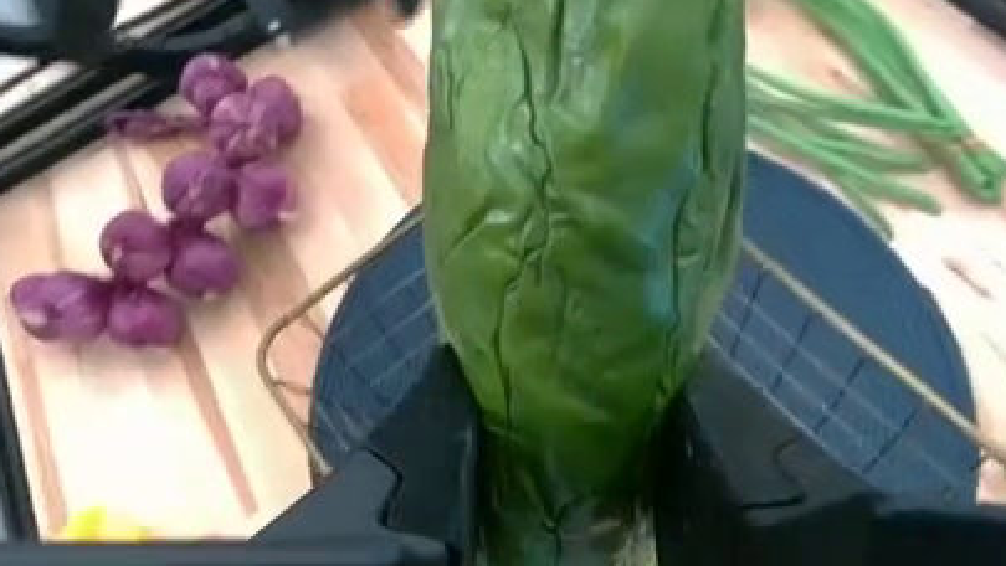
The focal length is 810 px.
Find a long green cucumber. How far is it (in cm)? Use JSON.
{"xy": [594, 165], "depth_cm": 7.4}
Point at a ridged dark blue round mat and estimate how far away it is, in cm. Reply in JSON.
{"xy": [843, 299], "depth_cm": 47.7}
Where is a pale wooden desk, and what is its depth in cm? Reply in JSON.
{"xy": [147, 410], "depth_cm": 55.6}
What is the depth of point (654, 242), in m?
0.078
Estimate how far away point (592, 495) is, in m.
0.088
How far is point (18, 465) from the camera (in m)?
0.558
